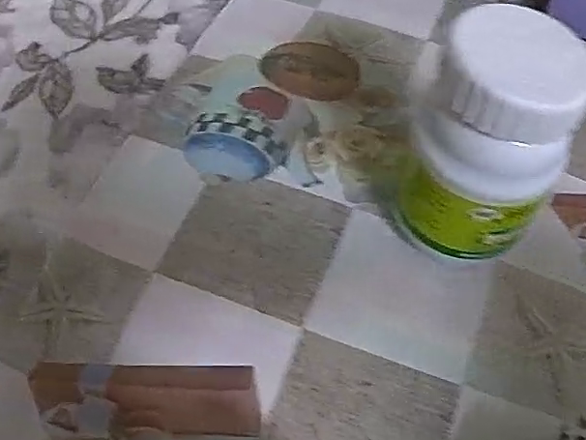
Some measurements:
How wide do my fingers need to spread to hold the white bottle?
5.5 cm
